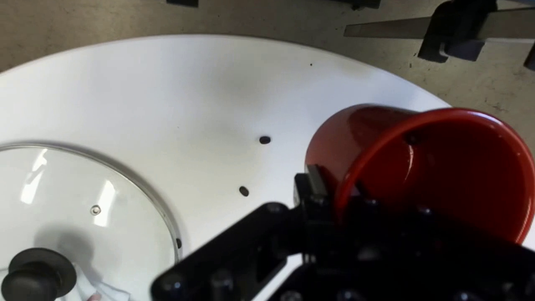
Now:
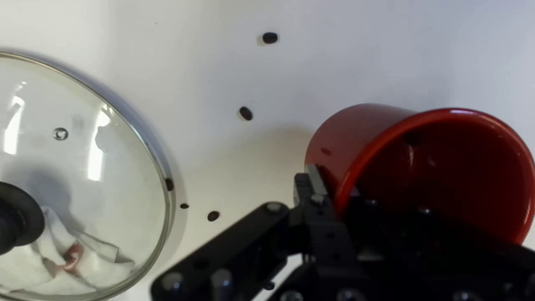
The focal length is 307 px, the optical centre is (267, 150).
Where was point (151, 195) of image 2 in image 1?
[162, 250]
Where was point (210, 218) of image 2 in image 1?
hidden
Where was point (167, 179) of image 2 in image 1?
[177, 239]
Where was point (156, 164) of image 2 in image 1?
[169, 227]
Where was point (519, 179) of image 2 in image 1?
moved
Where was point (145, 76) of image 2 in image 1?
[163, 160]
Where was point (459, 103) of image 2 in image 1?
hidden
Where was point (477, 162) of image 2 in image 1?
moved
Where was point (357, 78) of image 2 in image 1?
hidden
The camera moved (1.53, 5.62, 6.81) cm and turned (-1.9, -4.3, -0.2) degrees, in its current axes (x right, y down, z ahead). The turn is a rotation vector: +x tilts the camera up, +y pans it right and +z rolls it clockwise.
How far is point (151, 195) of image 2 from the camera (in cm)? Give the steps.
Match in image 1: (162, 250)
Lens distortion: small
With the camera's turn undone = (162, 250) rotated by (1.9, 4.3, 0.2) degrees = (188, 236)
Disparity in y = 236 - 195 = 41 px
Pixels from centre = 236 - 150 = 86 px
Depth = (focal length * move down - pixels from centre * move ahead) / disparity = (307 * 5.62 - 86 * 6.81) / 41 = (1725.34 - 585.66) / 41 = 1139.68 / 41 = 27.8 cm
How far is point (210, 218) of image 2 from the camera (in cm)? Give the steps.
Match in image 1: hidden, so can't triangulate
Depth ≈ 28.6 cm
